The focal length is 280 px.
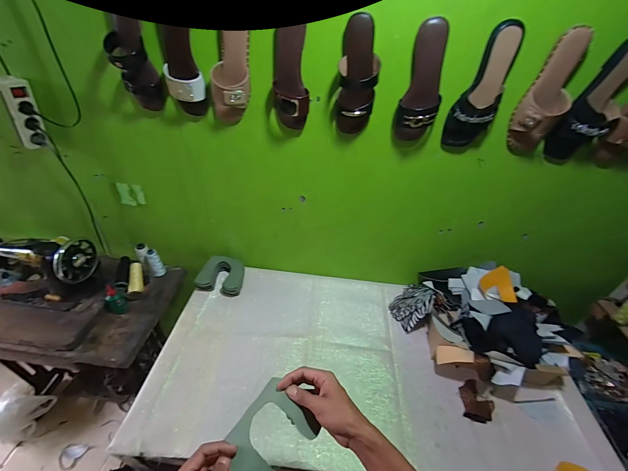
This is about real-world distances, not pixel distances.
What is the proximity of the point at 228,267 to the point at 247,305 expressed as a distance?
0.17 meters

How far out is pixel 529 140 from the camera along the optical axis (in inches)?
26.96

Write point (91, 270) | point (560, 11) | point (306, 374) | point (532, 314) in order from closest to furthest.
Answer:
point (306, 374) < point (560, 11) < point (532, 314) < point (91, 270)

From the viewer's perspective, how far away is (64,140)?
0.83 metres

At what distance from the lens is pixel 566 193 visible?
841 mm

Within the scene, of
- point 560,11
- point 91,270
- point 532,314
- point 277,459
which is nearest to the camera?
point 560,11

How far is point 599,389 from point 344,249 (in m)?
0.90

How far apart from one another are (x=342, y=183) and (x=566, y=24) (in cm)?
57.7

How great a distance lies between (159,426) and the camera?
69.2 centimetres

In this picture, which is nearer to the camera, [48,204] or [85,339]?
[85,339]

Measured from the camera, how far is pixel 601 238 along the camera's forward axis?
0.93 meters

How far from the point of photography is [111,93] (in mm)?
728

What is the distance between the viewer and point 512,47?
569 millimetres

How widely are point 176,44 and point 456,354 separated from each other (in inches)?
40.72

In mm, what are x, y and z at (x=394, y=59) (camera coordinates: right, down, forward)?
(179, -391, 627)

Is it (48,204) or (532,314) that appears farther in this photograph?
(48,204)

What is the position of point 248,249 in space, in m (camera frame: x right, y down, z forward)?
(-0.245, 0.054, 1.046)

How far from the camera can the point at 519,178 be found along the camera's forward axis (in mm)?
786

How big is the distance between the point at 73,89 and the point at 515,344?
1340 millimetres

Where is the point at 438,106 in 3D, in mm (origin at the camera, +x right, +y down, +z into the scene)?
(284, -295, 645)

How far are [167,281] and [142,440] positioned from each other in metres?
0.51

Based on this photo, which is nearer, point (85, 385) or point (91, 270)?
point (91, 270)

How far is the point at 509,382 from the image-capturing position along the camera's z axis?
73.1 cm
